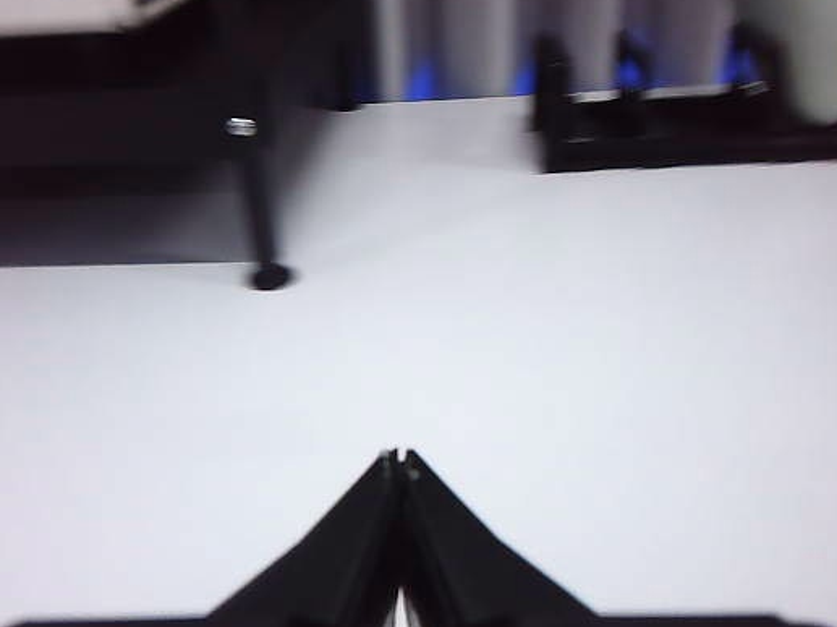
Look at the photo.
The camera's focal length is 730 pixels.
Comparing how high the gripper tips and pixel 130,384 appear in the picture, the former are lower.
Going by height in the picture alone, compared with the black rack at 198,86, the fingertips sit lower.
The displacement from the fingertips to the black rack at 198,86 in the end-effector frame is 100 millimeters left, 55 millimeters up and 272 millimeters forward.
